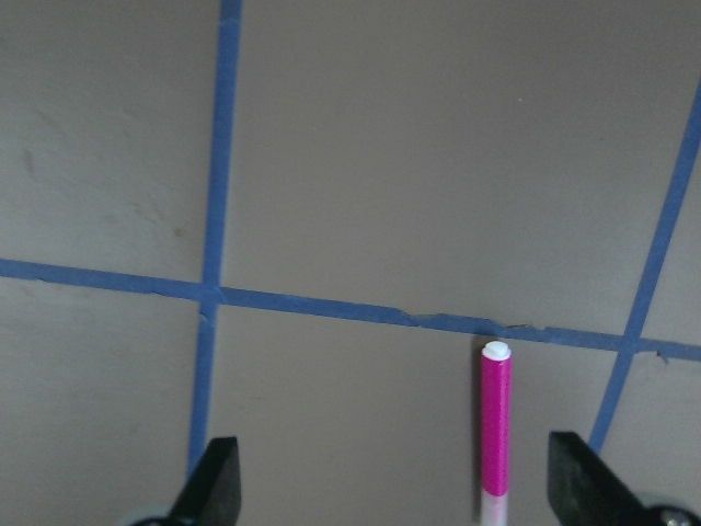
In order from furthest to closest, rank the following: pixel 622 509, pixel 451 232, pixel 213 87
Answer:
pixel 451 232 > pixel 213 87 > pixel 622 509

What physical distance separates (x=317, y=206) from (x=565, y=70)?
139mm

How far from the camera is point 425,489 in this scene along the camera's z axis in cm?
31.7

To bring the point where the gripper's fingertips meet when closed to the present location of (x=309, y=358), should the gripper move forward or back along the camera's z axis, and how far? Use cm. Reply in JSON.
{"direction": "forward", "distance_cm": 12.8}

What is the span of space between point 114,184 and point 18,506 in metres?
0.22

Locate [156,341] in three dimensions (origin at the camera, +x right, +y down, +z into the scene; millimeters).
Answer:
(-109, 43, 282)

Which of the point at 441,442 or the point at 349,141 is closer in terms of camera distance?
the point at 349,141

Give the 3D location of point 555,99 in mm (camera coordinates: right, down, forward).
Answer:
(100, -81, 250)

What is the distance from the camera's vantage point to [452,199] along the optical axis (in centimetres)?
26.4

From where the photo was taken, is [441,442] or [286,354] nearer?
[286,354]

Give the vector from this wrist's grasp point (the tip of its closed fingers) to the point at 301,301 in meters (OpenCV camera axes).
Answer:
(-0.040, -0.036, 0.118)

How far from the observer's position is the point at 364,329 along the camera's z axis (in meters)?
0.28

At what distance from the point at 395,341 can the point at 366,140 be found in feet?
0.36

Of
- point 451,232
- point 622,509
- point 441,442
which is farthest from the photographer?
point 441,442

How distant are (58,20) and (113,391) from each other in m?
0.19

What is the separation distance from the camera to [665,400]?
303 millimetres

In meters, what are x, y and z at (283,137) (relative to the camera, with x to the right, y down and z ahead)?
(-0.035, -0.062, 0.253)

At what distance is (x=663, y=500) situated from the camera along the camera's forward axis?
1.064 feet

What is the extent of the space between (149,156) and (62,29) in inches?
2.66

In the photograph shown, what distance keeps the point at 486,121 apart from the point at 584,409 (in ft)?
0.59

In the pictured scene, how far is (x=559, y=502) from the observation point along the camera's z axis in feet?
0.45

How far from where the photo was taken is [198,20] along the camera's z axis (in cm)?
23.6

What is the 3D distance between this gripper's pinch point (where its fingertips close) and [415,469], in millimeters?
170

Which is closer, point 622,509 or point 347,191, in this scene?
point 622,509

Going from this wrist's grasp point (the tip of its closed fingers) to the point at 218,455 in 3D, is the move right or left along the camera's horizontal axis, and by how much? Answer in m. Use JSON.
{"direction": "left", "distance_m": 0.047}

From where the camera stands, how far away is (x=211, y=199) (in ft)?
0.85

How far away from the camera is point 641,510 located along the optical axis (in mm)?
109
